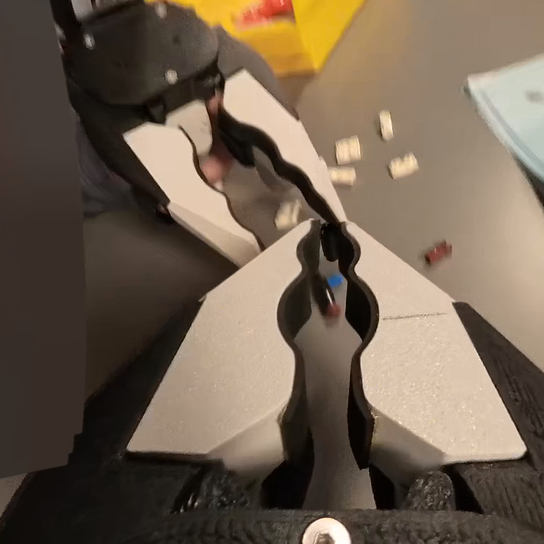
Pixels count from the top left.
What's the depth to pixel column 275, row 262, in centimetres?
11.1 centimetres
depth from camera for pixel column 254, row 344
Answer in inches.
3.4 inches
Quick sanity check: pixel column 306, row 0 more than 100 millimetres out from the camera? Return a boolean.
True
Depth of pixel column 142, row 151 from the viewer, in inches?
7.9 inches
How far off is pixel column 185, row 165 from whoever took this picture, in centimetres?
20.0 centimetres
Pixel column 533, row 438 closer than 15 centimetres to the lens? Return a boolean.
True
